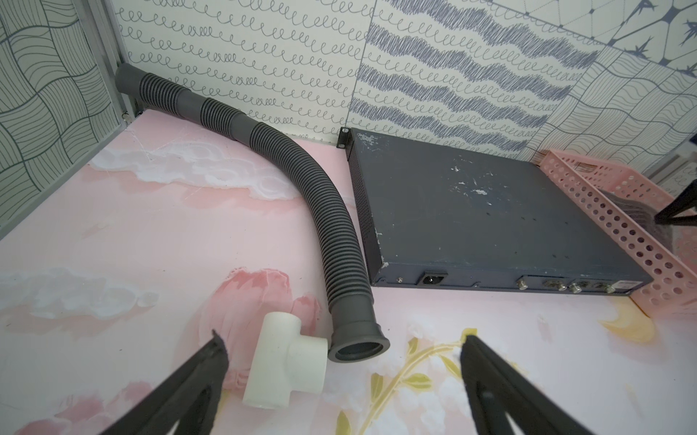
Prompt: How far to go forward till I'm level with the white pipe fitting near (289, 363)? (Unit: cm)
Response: 6.0 centimeters

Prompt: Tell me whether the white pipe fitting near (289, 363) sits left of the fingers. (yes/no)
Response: yes

